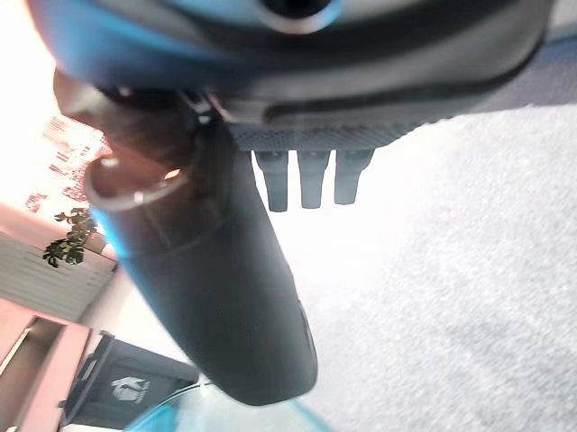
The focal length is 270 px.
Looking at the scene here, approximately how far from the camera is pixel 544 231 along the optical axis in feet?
1.322

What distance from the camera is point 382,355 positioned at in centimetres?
50.5

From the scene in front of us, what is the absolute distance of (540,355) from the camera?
0.339 metres

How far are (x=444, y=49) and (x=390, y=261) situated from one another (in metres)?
0.601

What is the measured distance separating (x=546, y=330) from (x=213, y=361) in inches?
17.96

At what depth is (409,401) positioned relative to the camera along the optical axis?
431 millimetres

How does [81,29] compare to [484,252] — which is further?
[484,252]

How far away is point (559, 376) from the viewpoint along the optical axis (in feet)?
1.037

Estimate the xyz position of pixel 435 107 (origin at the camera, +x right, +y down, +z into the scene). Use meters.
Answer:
(0.030, -0.024, 0.056)

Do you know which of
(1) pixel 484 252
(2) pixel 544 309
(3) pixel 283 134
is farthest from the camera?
(1) pixel 484 252

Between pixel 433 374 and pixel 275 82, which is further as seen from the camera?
pixel 433 374

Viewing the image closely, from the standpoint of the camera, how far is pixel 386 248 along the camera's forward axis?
628 millimetres

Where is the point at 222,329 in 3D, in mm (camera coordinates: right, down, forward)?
(-17, 28, 73)

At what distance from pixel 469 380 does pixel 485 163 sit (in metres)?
0.401

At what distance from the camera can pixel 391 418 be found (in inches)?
17.28

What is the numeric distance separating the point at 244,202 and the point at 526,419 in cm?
45.8

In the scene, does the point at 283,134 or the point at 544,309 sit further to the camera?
the point at 544,309

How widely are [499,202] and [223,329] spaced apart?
0.569m

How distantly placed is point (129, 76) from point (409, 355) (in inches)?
21.34

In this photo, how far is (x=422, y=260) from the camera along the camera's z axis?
54.1cm

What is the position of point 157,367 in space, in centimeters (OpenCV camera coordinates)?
(-38.8, 42.7, 81.6)

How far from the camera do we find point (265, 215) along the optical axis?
0.074 m

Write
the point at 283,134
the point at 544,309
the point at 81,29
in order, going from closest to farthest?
the point at 81,29 < the point at 283,134 < the point at 544,309
